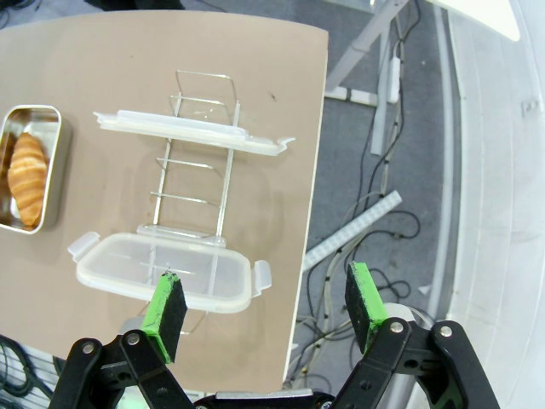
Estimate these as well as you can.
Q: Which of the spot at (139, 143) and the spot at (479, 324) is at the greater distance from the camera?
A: the spot at (479, 324)
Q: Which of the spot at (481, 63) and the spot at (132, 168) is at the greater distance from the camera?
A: the spot at (481, 63)
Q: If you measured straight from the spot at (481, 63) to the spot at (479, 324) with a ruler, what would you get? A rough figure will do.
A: 124 cm
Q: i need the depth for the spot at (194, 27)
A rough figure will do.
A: 44 cm
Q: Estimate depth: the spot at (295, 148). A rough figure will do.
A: 44 cm
